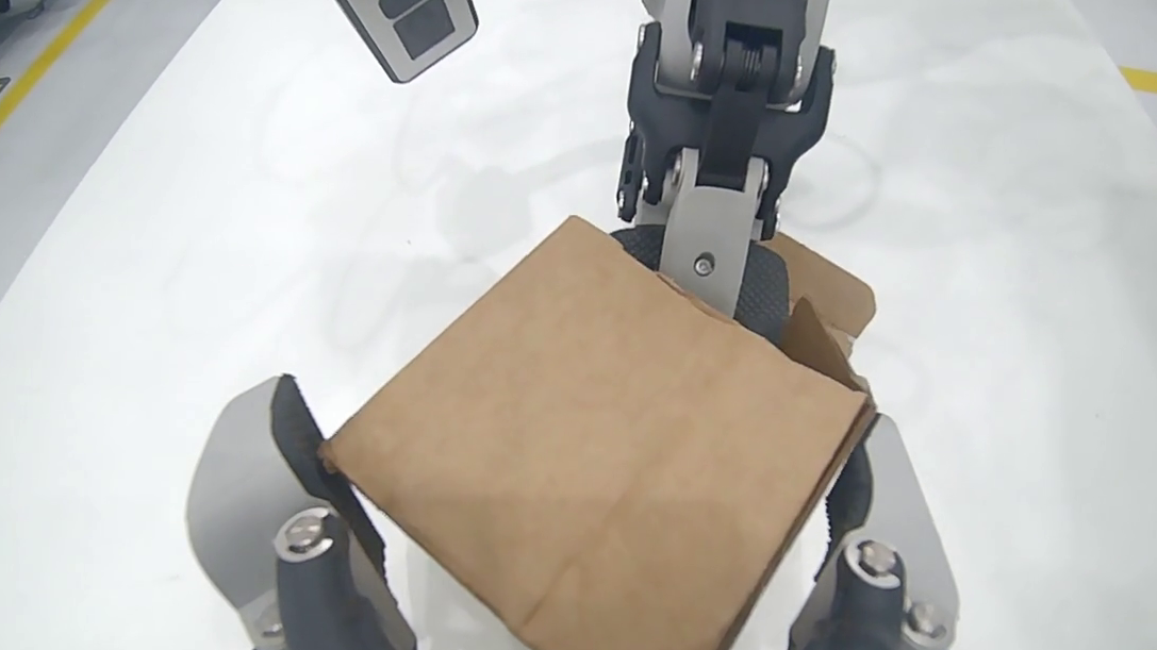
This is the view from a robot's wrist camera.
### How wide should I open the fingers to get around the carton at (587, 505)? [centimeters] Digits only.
8.2

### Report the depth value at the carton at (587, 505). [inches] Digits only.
3.7

